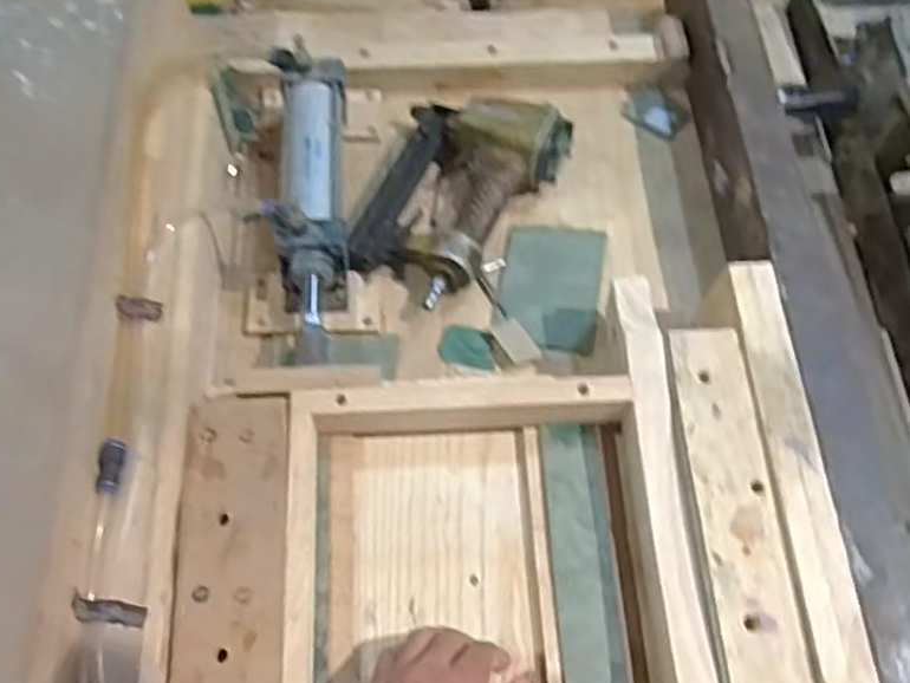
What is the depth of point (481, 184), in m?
0.695
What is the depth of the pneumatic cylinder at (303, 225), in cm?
69.5
